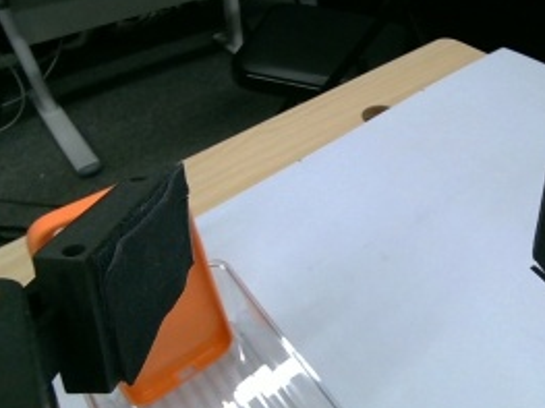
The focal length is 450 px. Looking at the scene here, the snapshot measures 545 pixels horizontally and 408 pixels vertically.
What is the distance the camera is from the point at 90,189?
1389 mm

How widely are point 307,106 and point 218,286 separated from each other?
0.33 m

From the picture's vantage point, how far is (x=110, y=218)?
8.2 centimetres

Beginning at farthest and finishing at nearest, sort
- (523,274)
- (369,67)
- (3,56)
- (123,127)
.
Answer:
(3,56) → (123,127) → (369,67) → (523,274)

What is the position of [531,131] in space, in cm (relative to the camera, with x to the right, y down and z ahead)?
(29.8, -8.4, 48.0)

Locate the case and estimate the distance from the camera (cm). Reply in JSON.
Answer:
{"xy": [202, 317], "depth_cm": 30.7}

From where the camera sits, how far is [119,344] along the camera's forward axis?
0.252ft

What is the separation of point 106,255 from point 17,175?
1557mm

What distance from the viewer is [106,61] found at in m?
1.86

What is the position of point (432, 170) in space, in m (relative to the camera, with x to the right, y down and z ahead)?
(0.165, -0.034, 0.446)

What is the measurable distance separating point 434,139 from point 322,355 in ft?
0.91

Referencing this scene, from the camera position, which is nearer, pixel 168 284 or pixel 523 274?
pixel 168 284

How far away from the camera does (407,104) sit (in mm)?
525

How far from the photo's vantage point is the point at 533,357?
30.7 centimetres

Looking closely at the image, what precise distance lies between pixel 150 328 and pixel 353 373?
0.26 m

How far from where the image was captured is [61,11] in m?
1.48

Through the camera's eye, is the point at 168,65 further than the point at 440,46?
Yes

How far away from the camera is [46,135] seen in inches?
61.94

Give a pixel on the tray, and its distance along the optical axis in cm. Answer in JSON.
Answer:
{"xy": [249, 396], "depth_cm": 30.7}
